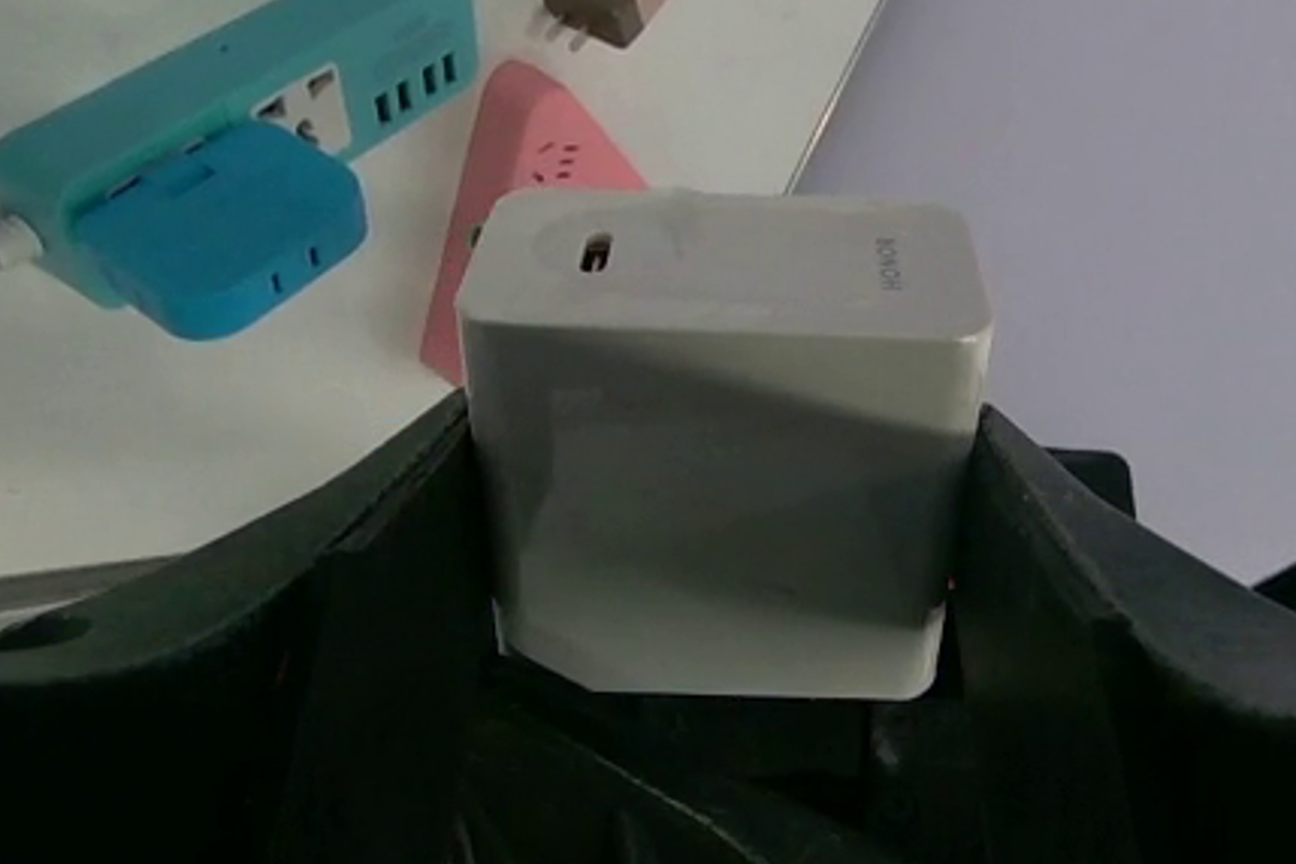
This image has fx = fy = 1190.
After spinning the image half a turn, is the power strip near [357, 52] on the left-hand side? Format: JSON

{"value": "no"}

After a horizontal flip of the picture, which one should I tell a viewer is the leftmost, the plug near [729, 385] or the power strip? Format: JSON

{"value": "the plug"}

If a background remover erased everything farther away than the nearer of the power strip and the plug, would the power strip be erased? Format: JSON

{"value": "yes"}

